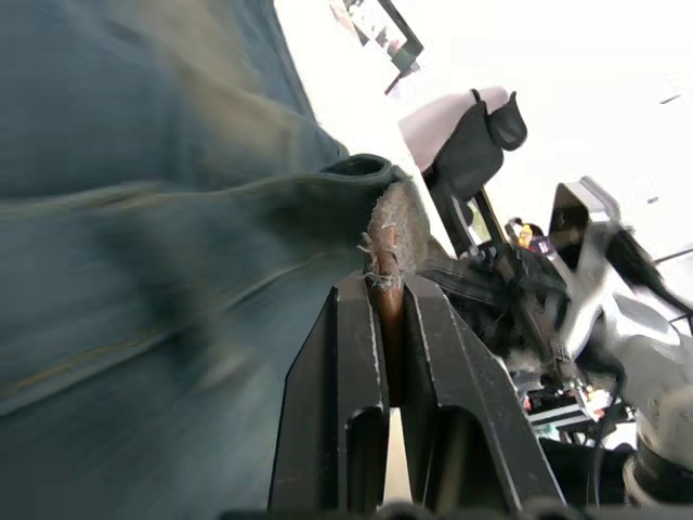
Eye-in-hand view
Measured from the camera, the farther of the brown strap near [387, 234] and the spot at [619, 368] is the spot at [619, 368].
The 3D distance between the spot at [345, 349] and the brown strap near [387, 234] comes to 0.03 m.
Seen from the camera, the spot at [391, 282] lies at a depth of 0.08 m.
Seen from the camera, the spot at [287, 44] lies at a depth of 0.42 m.
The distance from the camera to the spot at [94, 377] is 0.11 m.
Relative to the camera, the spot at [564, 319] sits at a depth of 0.23 m.
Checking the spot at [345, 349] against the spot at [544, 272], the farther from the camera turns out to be the spot at [544, 272].
